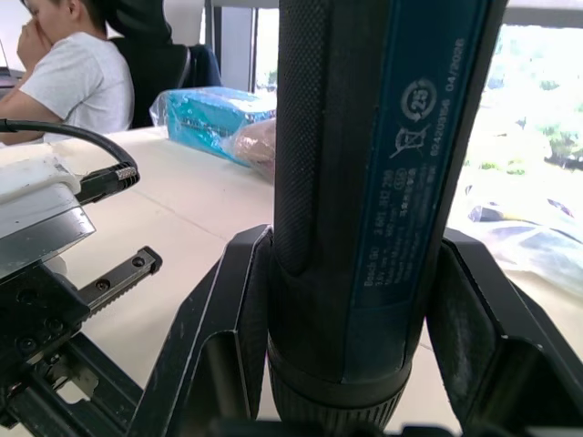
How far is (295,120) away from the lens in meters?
0.062

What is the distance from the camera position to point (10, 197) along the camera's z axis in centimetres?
9.3

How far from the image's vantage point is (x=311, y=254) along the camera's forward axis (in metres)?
0.067

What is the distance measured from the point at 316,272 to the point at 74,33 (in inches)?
51.31

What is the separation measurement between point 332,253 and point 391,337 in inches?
0.99

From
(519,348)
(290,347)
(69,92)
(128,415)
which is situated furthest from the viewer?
(69,92)

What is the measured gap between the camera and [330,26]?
5.4 cm

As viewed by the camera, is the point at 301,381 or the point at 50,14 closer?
the point at 301,381

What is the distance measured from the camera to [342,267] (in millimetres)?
65

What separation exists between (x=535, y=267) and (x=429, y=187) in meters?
0.308

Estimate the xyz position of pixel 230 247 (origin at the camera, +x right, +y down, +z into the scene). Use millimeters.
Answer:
(-13, 7, 77)

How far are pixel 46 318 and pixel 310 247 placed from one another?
11.3 cm

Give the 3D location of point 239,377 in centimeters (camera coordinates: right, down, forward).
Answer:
(-0.9, 2.8, 6.2)

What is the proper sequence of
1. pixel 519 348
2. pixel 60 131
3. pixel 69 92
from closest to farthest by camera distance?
pixel 519 348 → pixel 60 131 → pixel 69 92

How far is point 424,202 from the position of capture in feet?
0.201

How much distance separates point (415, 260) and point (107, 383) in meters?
0.116

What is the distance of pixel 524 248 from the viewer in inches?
12.66

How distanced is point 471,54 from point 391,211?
0.091 ft

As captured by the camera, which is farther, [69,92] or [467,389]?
[69,92]

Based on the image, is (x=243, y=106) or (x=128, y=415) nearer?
(x=128, y=415)

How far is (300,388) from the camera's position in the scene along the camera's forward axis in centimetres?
8.2

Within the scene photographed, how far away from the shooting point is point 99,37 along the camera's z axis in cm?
110.5

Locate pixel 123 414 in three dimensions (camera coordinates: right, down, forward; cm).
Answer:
(-5.7, 6.8, 11.9)
